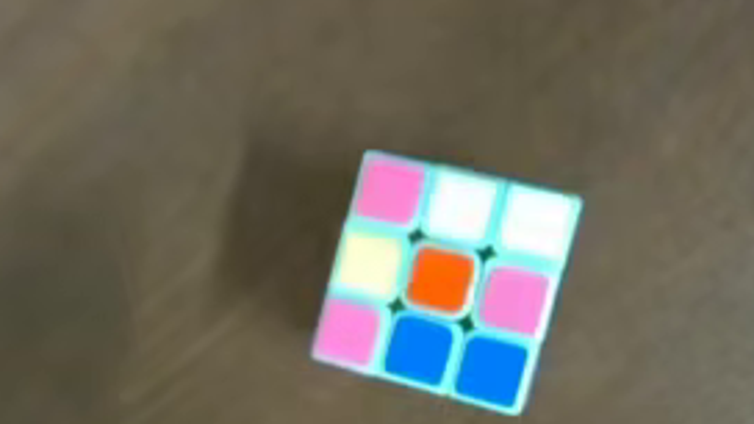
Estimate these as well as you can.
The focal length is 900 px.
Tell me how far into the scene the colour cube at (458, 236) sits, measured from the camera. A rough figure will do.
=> About 0.23 m.
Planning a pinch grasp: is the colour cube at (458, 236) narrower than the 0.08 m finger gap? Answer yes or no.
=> Yes.
